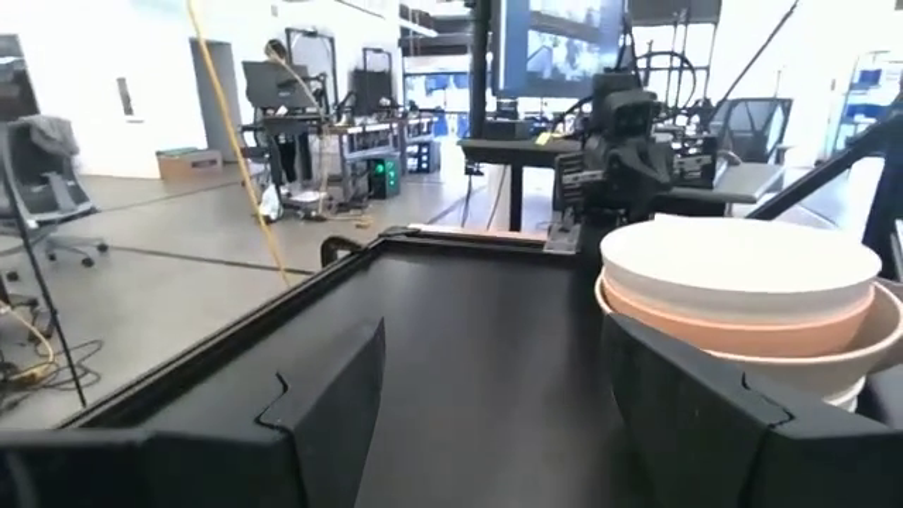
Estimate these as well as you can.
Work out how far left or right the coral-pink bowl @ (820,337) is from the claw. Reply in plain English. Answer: 18.0 centimeters right, more or less.
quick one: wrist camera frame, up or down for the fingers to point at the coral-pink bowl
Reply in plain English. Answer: Needs to go down.
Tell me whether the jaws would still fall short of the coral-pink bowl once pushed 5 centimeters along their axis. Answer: Yep.
